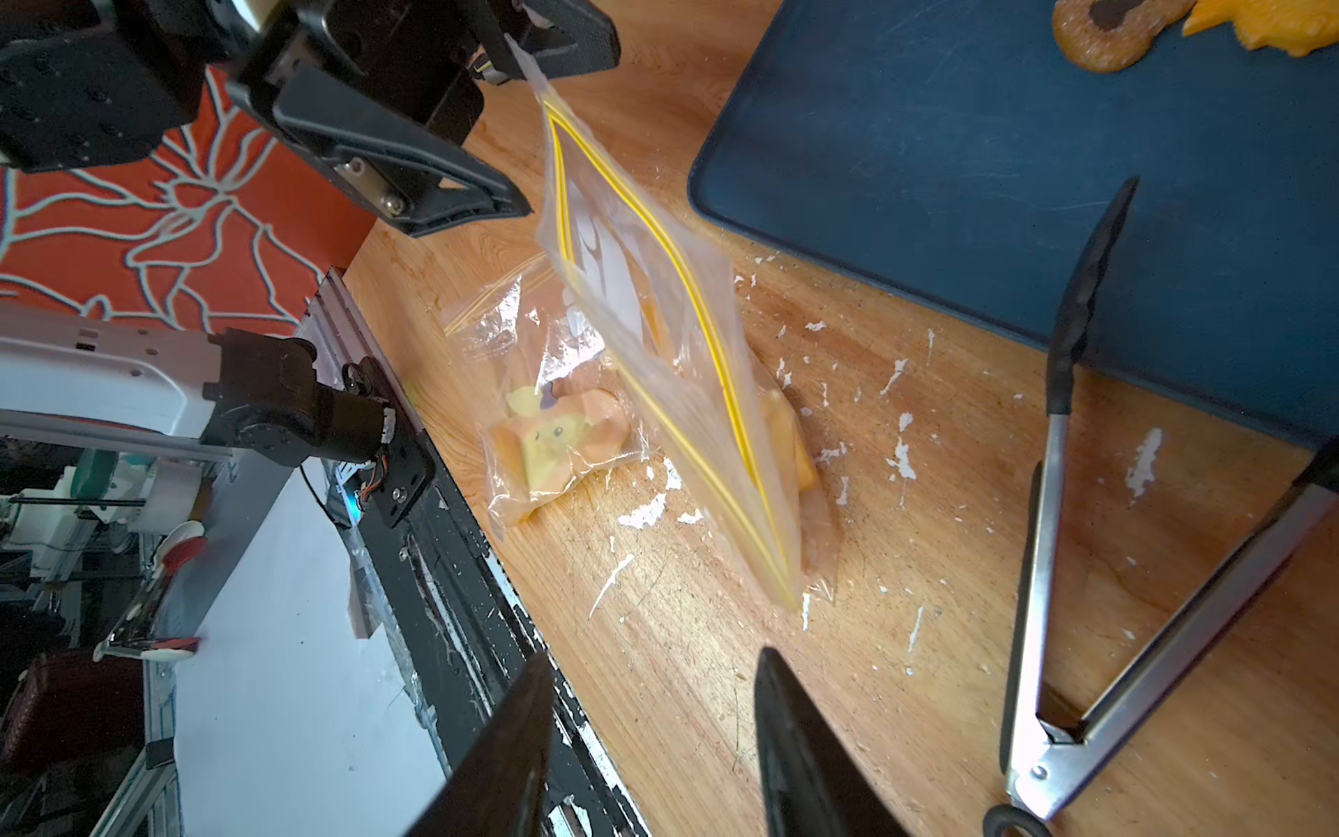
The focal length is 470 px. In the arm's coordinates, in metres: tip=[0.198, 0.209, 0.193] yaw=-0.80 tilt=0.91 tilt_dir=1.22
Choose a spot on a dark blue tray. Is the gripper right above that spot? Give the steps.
Dark blue tray: pixel (913, 149)
Where the gripper would land: (827, 617)
Error right in the picture: about 0.076 m
Error up in the picture: about 0.241 m
Picture right, in the arm's axes = (cos(yaw), sin(yaw)) = (cos(-0.80), sin(-0.80)) = (0.697, -0.717)
Picture up, in the arm's axes = (-sin(yaw), cos(yaw)) = (0.717, 0.697)
Move = error right * picture right + error up * picture up = 0.076 * (0.697, -0.717) + 0.241 * (0.717, 0.697) = (0.226, 0.113) m
Goal = tip + move = (0.198, 0.209) + (0.226, 0.113) = (0.424, 0.322) m
Length of the move = sqrt(0.226^2 + 0.113^2) = 0.253 m
Lined up (within 0.02 m)? 0.253 >= 0.02, so no
